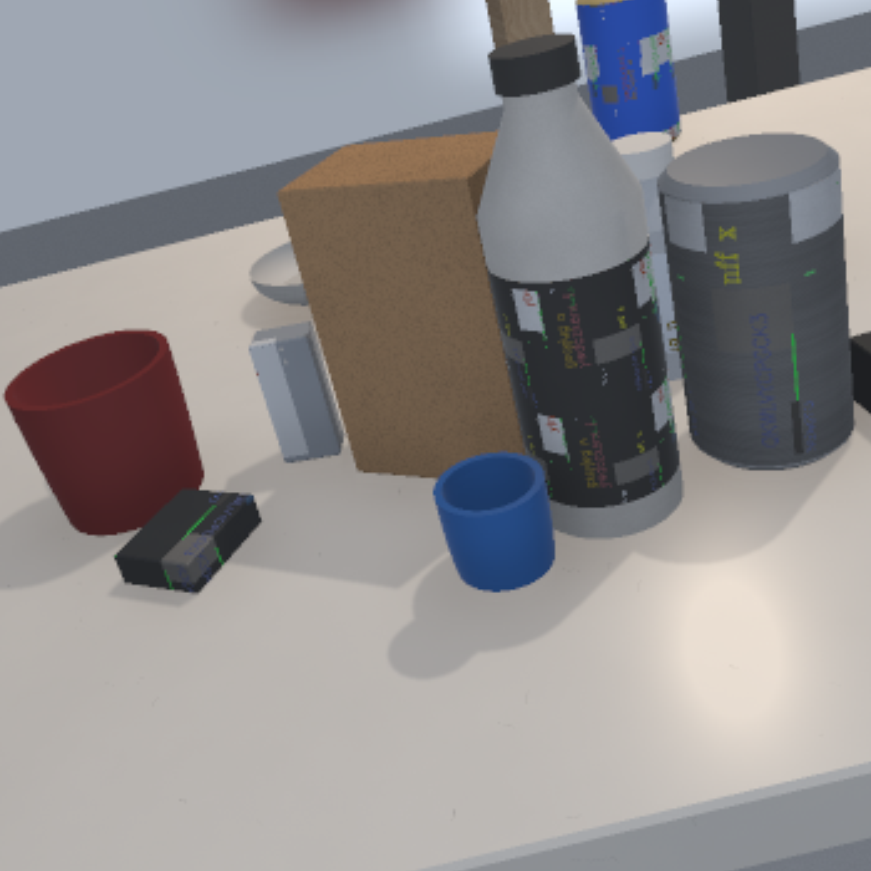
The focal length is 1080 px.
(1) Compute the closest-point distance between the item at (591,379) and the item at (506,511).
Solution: 4 mm
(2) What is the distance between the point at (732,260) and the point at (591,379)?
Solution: 68 mm
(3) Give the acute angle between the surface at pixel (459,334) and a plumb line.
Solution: 0 deg
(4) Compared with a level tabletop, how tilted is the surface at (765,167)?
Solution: 1 deg
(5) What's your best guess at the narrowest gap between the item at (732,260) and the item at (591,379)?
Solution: 13 mm
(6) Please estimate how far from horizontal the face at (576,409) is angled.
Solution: 90 deg
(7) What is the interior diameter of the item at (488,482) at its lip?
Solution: 36 mm
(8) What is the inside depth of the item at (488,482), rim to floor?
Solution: 32 mm
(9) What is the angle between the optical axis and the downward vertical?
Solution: 61 deg
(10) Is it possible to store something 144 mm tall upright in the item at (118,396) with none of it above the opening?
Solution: No
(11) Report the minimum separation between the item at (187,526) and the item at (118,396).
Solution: 11 mm
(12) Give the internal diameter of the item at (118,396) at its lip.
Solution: 71 mm
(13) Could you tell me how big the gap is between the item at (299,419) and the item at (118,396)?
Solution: 38 mm
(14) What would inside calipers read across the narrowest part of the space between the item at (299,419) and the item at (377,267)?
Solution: 17 mm
